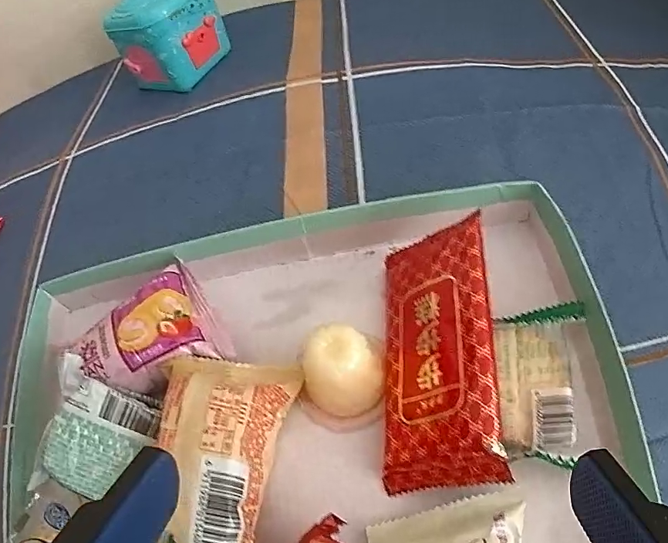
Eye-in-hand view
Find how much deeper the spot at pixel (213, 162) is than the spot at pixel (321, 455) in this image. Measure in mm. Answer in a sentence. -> Measured from the camera, the spot at pixel (213, 162) sits behind the spot at pixel (321, 455) by 111 mm.
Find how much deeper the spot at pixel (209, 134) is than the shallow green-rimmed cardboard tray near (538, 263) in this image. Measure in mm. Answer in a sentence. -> Measured from the camera, the spot at pixel (209, 134) sits behind the shallow green-rimmed cardboard tray near (538, 263) by 98 mm.
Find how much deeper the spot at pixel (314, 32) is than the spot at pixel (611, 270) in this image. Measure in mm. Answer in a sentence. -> Measured from the camera, the spot at pixel (314, 32) sits behind the spot at pixel (611, 270) by 162 mm.
